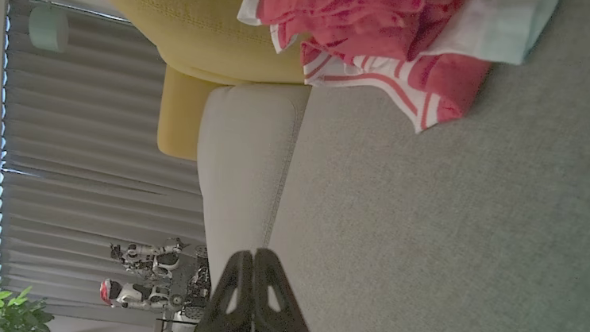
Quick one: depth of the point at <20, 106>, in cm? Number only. 337.0
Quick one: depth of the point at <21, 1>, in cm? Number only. 327.2
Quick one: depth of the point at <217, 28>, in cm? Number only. 53.8
